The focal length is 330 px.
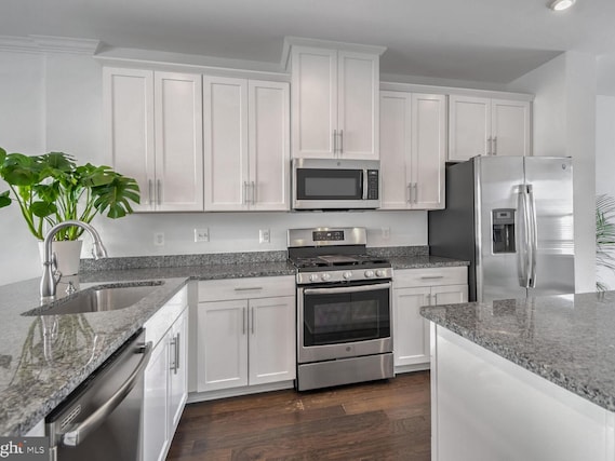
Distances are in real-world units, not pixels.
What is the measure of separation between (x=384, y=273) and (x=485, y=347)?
65.0 inches

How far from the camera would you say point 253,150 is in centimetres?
259

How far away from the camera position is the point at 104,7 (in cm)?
218

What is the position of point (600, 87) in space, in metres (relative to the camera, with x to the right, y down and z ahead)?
(3.23, -1.57, 3.55)

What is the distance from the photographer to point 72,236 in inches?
85.8

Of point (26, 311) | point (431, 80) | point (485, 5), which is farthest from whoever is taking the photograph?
point (431, 80)

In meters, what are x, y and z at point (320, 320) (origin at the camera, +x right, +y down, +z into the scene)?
(0.10, 0.65, 2.41)

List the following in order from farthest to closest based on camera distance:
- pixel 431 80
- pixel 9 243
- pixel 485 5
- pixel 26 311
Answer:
pixel 431 80
pixel 9 243
pixel 485 5
pixel 26 311

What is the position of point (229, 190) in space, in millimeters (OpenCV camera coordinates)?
(-593, -306, 2580)

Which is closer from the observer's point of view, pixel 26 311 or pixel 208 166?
pixel 26 311

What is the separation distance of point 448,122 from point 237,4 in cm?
194

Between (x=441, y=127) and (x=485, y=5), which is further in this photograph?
(x=441, y=127)

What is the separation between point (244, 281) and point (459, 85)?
292cm

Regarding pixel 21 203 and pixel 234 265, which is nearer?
pixel 21 203

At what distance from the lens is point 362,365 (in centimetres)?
248

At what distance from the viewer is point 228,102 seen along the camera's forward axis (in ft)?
8.35

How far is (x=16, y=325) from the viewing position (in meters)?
1.15

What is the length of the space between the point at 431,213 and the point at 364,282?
120 cm

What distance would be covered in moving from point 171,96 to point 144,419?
209 cm

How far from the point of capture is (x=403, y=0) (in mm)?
2095

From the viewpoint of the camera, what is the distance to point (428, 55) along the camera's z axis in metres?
2.85

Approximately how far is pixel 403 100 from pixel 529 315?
2.31 m

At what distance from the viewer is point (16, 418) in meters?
0.61
